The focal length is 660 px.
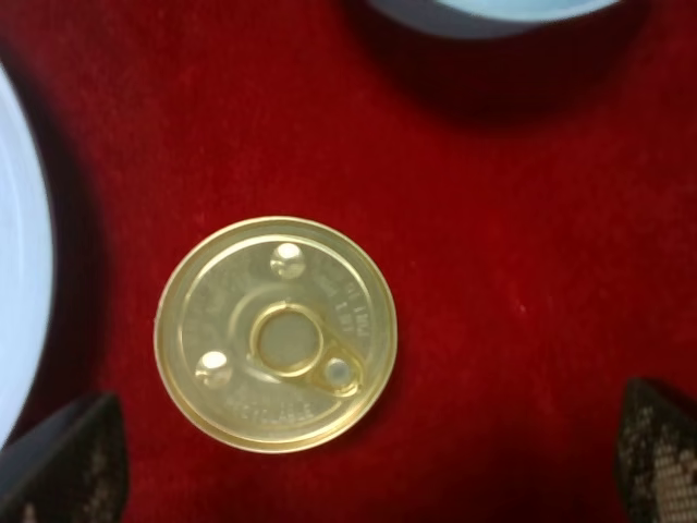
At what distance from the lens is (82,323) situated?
208mm

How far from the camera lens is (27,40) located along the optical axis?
7.72 inches

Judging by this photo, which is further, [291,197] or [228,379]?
[291,197]

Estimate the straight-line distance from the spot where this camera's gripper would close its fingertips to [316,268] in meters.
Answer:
0.069

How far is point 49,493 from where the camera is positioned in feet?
0.303

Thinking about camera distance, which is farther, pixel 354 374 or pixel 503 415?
pixel 503 415

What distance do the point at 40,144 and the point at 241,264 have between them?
7.6cm

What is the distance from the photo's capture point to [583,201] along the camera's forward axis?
23.1 cm

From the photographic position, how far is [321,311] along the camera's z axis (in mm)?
183

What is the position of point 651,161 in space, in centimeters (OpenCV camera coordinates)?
(10.5, -3.5, 23.3)

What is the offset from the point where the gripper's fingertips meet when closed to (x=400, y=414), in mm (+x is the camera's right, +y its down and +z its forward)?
(15, 22, 109)

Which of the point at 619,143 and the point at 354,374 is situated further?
the point at 619,143

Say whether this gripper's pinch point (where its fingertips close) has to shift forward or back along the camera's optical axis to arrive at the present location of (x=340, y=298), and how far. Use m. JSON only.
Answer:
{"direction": "forward", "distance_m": 0.063}

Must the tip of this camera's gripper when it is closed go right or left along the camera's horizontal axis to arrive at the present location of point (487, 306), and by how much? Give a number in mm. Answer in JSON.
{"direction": "right", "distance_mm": 45}

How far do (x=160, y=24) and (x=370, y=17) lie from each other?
2.55 inches

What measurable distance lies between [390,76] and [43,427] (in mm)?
153

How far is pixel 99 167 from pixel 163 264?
3.5 centimetres

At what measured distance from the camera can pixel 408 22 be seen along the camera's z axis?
0.210 meters

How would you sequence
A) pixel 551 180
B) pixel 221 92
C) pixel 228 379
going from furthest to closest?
pixel 551 180 > pixel 221 92 > pixel 228 379

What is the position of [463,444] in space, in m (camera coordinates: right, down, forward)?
(0.040, 0.064, 0.234)

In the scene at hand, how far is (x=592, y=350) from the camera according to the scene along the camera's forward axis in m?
0.238

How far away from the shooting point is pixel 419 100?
217mm

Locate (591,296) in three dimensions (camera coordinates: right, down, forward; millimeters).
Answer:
(85, 12, 235)

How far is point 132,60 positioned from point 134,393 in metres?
0.104

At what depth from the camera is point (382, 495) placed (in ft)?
0.760

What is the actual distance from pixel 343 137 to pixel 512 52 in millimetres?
63

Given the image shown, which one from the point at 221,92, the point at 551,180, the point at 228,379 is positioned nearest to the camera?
the point at 228,379
